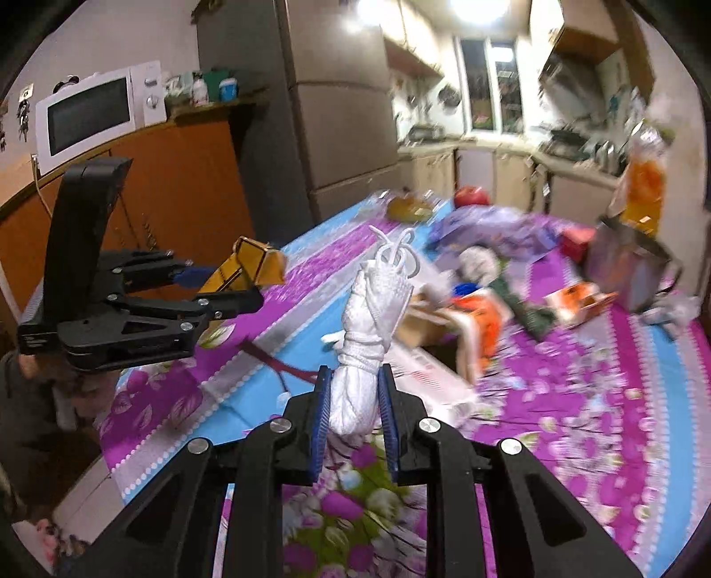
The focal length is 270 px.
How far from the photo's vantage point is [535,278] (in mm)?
312

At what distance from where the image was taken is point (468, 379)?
190mm

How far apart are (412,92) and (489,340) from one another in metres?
3.34

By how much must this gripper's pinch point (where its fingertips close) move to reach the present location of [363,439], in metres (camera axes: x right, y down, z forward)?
(0.005, 0.062, 0.052)

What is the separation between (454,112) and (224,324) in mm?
3461

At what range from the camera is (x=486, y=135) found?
258.5 centimetres

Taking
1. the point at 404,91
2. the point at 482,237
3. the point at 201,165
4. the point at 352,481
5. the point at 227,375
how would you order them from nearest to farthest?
1. the point at 352,481
2. the point at 227,375
3. the point at 482,237
4. the point at 201,165
5. the point at 404,91

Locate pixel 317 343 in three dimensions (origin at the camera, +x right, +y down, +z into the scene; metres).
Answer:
(-0.038, 0.040, 0.273)

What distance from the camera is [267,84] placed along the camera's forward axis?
0.62m

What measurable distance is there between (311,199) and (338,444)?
76.6cm

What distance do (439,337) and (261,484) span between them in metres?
0.20

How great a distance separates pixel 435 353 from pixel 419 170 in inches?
63.76

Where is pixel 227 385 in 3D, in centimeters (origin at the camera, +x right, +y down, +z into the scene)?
(-12.5, 8.0, 23.8)

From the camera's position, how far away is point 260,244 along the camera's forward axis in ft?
0.55

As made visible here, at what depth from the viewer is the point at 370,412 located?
0.11 m

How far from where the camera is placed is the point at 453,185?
2393 mm

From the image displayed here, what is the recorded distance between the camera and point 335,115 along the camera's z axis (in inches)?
28.59

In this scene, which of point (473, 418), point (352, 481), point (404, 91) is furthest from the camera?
point (404, 91)

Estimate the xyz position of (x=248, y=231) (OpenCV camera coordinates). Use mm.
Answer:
(-378, -256, 887)

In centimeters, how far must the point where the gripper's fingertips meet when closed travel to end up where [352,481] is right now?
8.7

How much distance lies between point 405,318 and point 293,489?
163 millimetres

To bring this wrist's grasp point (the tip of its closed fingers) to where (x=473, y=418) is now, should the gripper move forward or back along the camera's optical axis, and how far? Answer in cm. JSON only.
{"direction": "forward", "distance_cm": 5.1}

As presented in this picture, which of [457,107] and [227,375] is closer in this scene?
[227,375]

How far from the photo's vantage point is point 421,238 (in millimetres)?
448

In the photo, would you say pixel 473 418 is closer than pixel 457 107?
Yes

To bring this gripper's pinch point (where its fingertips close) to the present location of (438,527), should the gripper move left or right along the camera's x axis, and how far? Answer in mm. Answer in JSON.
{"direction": "right", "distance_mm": 16}

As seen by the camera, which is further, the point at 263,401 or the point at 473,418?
the point at 263,401
